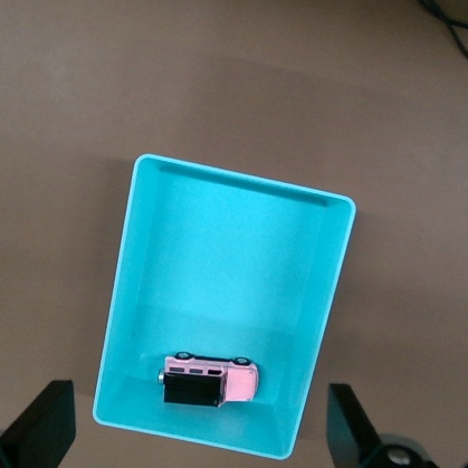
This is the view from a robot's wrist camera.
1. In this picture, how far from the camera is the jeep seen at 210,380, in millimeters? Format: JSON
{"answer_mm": 551}
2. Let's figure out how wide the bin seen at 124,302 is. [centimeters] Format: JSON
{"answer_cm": 24.3}
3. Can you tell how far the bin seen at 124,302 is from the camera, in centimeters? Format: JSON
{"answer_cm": 52.9}
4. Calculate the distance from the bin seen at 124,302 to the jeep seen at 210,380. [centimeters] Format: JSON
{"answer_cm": 14.8}
